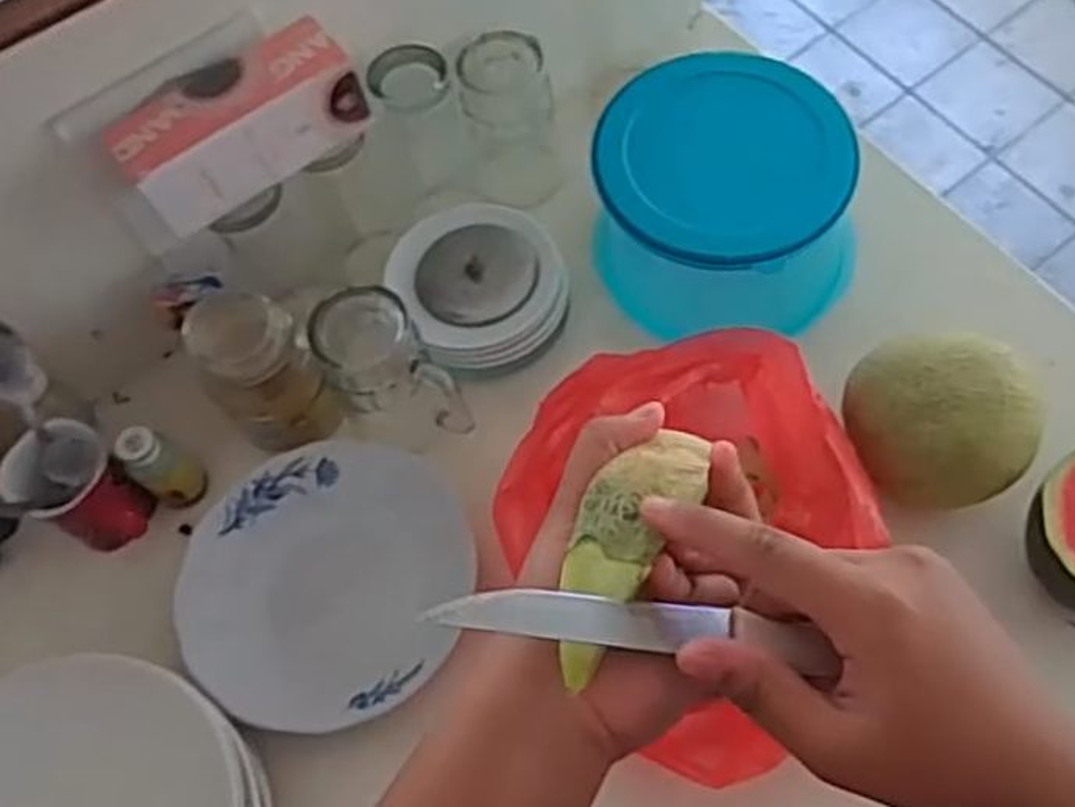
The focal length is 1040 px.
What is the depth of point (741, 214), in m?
0.74
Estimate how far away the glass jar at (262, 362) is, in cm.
73.5
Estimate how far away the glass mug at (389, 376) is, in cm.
74.3
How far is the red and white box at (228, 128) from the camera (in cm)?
67.0
